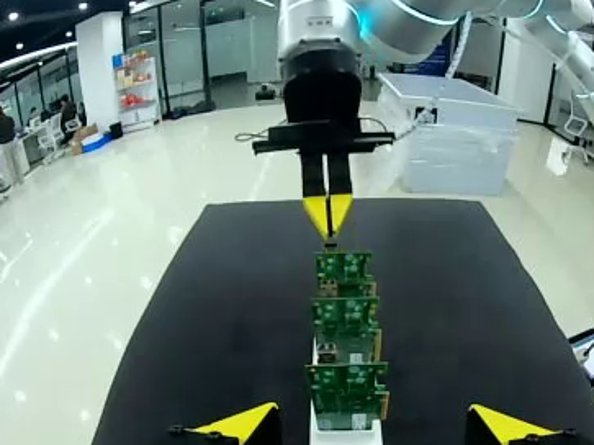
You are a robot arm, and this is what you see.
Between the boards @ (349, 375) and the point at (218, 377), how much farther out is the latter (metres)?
approx. 0.17 m

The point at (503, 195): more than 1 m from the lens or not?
yes

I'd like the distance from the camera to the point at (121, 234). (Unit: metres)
approx. 2.52 m

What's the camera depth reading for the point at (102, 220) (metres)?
approx. 2.82 m

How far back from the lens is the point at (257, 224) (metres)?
approx. 0.76 m

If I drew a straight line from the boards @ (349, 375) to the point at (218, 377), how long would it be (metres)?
approx. 0.24 m

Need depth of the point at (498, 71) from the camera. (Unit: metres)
approx. 4.73 m

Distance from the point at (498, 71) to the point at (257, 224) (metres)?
approx. 5.82 m

